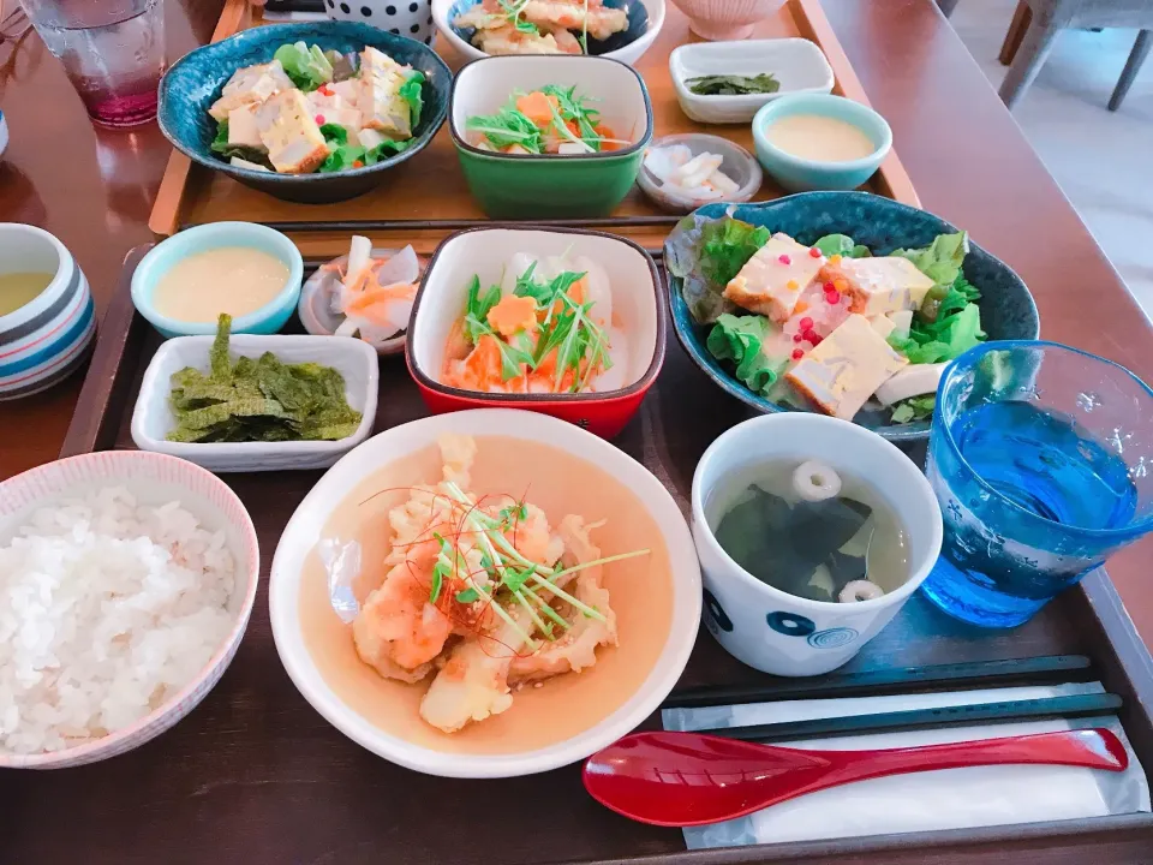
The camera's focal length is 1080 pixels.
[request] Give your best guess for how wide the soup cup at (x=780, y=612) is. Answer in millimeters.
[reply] 90 millimeters
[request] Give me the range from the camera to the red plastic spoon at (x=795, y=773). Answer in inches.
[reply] 14.0 inches
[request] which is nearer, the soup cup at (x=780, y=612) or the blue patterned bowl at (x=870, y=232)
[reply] The soup cup
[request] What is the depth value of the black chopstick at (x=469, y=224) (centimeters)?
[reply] 53.6 centimeters
